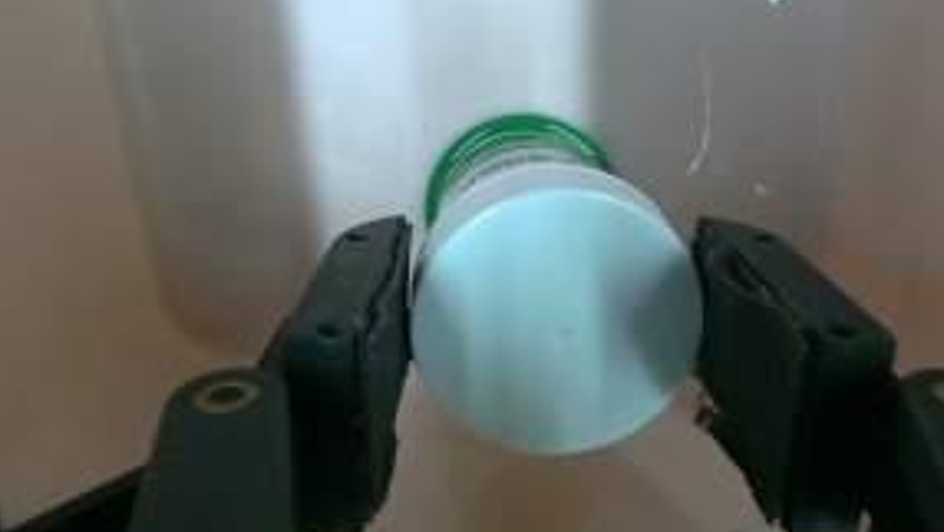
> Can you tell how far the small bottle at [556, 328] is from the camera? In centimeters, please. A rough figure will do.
8
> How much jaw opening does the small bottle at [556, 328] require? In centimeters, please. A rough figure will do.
3
